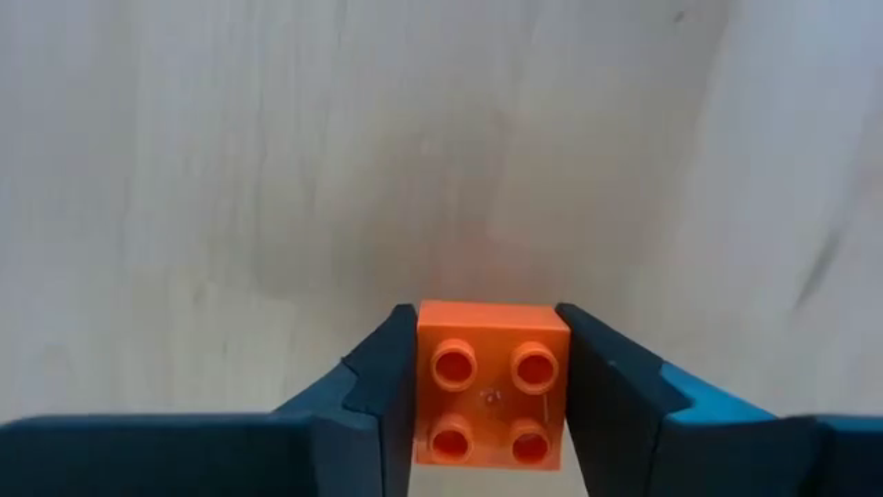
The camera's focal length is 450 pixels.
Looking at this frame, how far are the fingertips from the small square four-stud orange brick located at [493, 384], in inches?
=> 0.9
